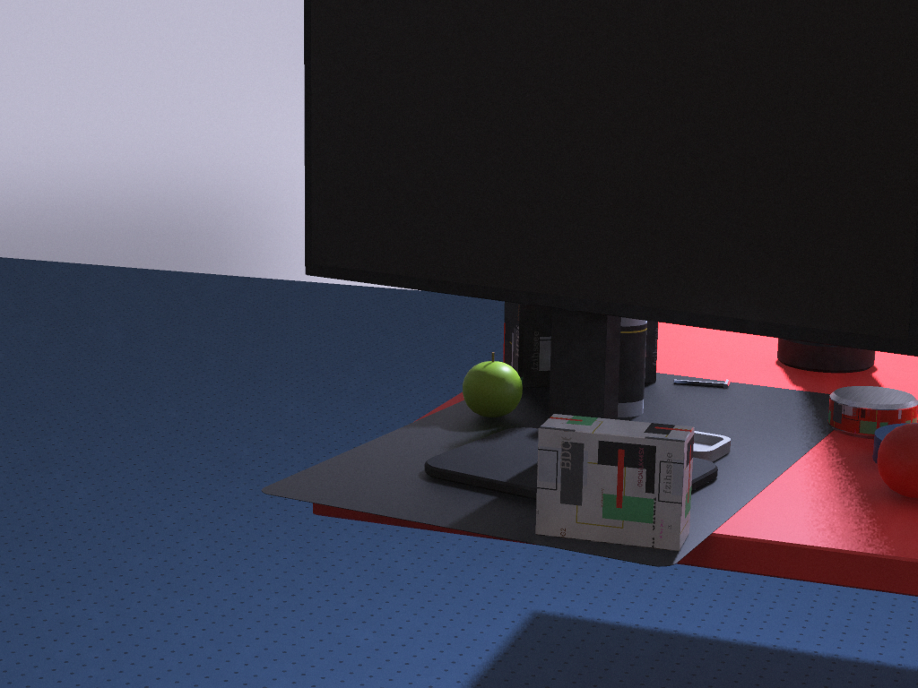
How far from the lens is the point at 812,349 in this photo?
1.777 m

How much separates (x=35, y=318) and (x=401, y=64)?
453.0 cm

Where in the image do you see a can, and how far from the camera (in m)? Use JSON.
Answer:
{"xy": [870, 409], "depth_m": 1.484}

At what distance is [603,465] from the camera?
3.835ft

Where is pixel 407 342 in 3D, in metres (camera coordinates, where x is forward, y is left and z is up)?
(5.339, 0.178, 0.005)

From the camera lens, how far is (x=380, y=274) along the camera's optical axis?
1439 mm

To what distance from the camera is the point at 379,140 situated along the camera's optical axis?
1.414 meters

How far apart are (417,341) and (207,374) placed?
33.36 inches

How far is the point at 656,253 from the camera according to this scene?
1.273 m

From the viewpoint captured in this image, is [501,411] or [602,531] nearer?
[602,531]

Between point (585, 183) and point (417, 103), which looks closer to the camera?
point (585, 183)

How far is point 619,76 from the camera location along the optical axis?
4.155ft

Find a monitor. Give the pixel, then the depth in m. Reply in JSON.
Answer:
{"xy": [619, 175], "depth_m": 1.281}

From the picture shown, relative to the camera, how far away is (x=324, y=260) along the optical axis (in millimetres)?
1474

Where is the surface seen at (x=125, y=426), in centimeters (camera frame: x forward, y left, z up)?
(418.2, 90.2, -22.4)

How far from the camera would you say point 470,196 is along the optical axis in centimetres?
136.8

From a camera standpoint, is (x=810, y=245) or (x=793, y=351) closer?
(x=810, y=245)

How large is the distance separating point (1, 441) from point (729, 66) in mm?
3176

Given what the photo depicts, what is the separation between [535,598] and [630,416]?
1.479 metres
